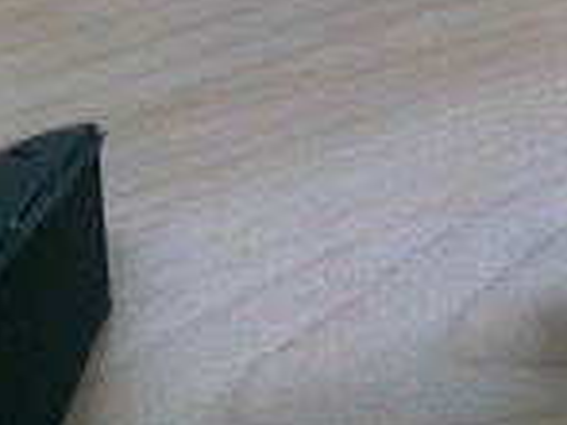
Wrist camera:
Depth reading at the spot at [318, 75]? Roughly is fine. About 5 in.
How far is the spot at [279, 280] from where the picture was taken? Roughly is fine. Close to 4 in.
Is the spot at [314, 206] less than 2 in out from the lens? (Y/N) N
How far away from the viewer does the spot at [387, 256] sit? Roughly is fine. Estimated at 4 in.
